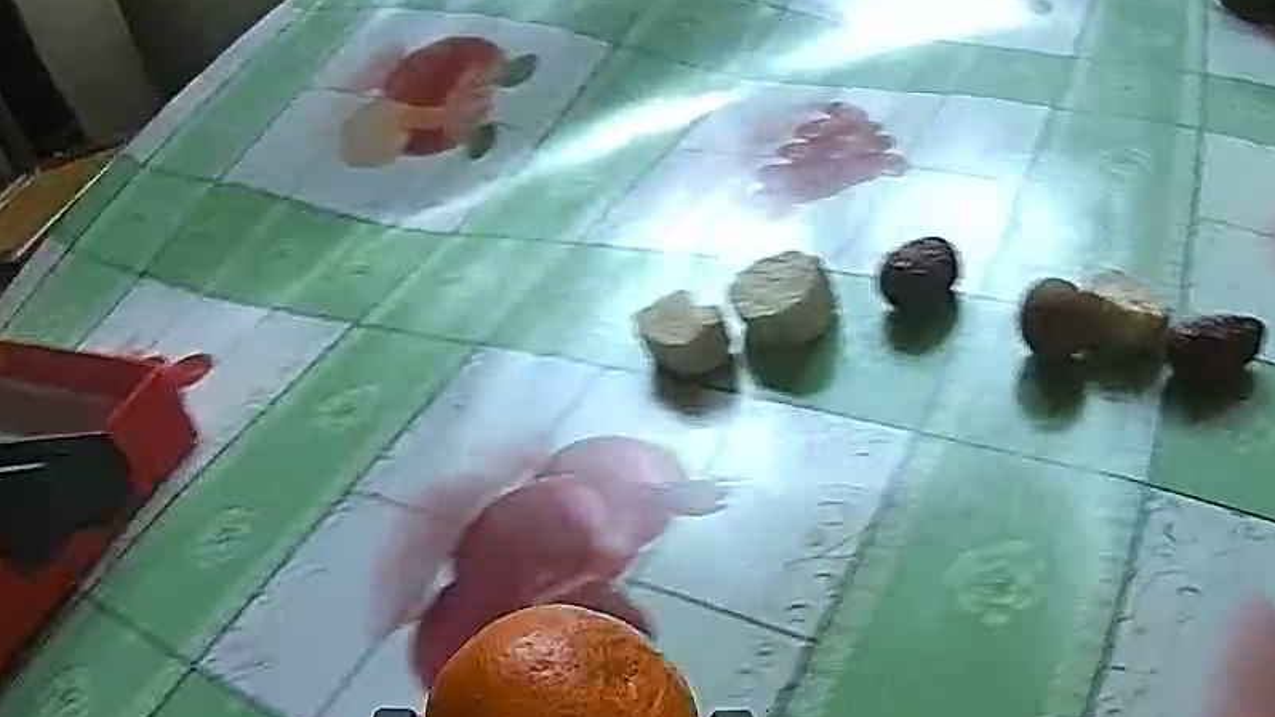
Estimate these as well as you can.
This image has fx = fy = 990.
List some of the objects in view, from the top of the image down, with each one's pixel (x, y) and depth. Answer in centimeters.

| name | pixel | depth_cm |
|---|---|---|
| brown round nut | [922, 274] | 25.9 |
| beige nut piece | [783, 300] | 26.4 |
| brown round nut | [1058, 320] | 23.0 |
| beige nut piece | [688, 340] | 26.7 |
| brown round nut | [1205, 354] | 21.4 |

